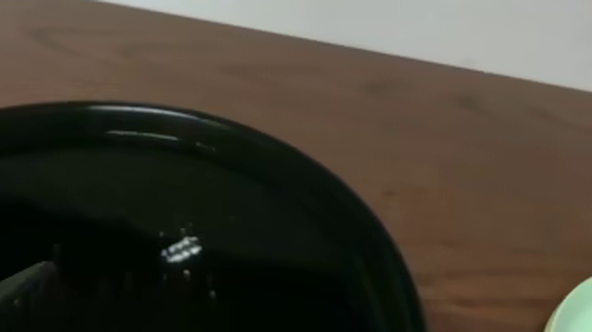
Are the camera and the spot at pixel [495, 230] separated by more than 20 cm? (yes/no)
Yes
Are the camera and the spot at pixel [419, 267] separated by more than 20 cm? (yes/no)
Yes
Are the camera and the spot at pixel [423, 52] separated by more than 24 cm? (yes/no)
Yes
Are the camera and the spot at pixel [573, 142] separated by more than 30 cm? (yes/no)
Yes
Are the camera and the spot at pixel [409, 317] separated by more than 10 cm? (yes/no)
Yes
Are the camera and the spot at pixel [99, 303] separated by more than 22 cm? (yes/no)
Yes
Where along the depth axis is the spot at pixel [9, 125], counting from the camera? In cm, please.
~39.3 cm
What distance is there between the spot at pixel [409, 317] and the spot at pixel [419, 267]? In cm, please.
~5.8 cm
